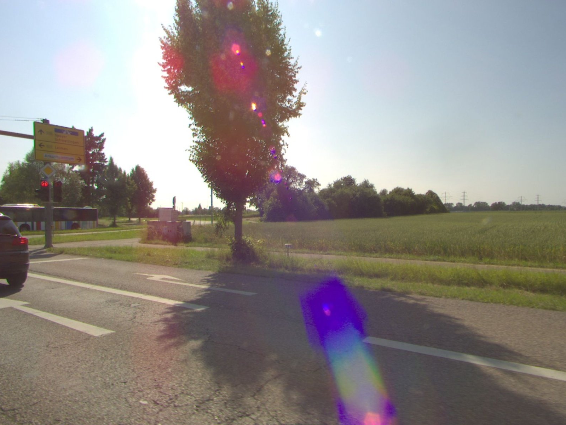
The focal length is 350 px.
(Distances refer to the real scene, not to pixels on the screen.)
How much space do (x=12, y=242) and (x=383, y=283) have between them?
8469 mm

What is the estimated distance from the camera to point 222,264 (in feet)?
38.2

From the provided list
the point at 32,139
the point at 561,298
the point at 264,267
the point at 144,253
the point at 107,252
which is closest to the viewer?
the point at 561,298

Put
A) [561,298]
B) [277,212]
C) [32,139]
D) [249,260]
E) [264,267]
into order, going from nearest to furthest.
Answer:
[561,298] < [264,267] < [249,260] < [32,139] < [277,212]

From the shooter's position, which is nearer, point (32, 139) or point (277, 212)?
point (32, 139)

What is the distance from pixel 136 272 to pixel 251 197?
4911mm

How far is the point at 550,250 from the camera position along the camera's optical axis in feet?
40.0

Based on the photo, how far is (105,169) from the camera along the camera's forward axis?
219 ft

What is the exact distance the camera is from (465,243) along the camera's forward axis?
14095mm

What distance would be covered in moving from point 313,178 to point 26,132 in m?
40.3

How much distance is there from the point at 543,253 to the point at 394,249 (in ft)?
18.0

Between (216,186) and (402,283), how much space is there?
750cm

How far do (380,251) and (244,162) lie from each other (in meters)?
7.53

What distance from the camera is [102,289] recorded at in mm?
7819

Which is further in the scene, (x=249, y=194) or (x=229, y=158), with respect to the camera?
(x=249, y=194)

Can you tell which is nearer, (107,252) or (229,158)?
(229,158)

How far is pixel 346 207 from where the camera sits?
60.8 m

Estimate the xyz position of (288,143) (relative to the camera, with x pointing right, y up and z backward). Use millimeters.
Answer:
(198, 2470, -12997)

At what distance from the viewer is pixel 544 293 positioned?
7888mm

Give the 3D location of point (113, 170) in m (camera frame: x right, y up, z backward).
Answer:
(-31.50, 7.56, -66.25)

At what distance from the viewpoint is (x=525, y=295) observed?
7624mm

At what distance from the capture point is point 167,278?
9.19 metres

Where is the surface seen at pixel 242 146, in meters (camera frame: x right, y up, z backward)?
(-1.35, 2.12, -11.62)
